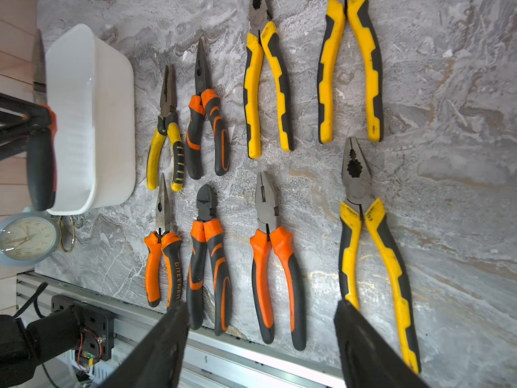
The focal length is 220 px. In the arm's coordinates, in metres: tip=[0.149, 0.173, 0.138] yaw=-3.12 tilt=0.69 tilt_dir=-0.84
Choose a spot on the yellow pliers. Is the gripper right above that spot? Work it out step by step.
Yellow pliers: at (360, 205)
Going straight down, the gripper lands at: (331, 251)
Offset right in the picture ≈ 0.027 m
Offset up in the picture ≈ 0.042 m
Picture right, in the arm's axes = (cos(yaw), sin(yaw)) = (cos(-3.12), sin(-3.12)) = (-1.000, -0.022)
Picture up, in the arm's axes = (-sin(yaw), cos(yaw)) = (0.022, -1.000)
Move = offset right × picture right + offset up × picture up = 0.027 × (-1.000, -0.022) + 0.042 × (0.022, -1.000) = (-0.026, -0.043) m
Target = tip + move = (0.149, 0.173) + (-0.026, -0.043) = (0.123, 0.130) m
Length of the move = √((-0.026)² + (-0.043)²) = 0.050 m
Lined up (within 0.02 m)? 0.050 ≥ 0.02, so no
